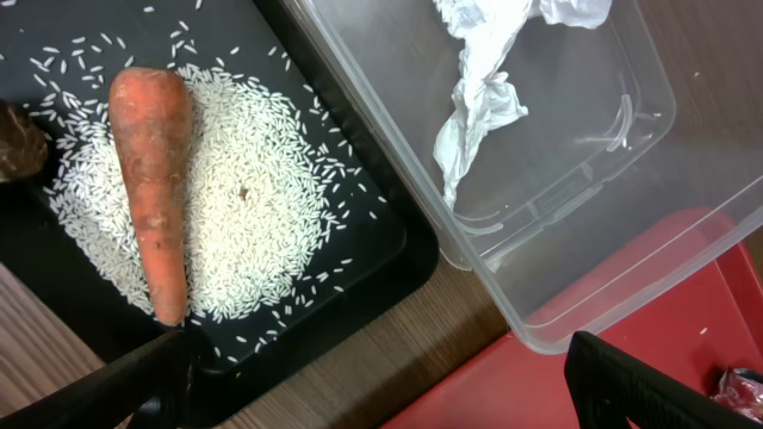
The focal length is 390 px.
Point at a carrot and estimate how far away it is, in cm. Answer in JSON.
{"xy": [149, 99], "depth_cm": 18.4}
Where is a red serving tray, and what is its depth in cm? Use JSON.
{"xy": [693, 333], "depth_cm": 30.9}
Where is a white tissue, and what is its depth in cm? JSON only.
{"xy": [483, 22], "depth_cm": 20.5}
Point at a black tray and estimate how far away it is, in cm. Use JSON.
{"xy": [390, 244], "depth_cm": 25.6}
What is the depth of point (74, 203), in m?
0.221
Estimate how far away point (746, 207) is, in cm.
29.7
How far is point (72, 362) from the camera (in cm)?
24.3
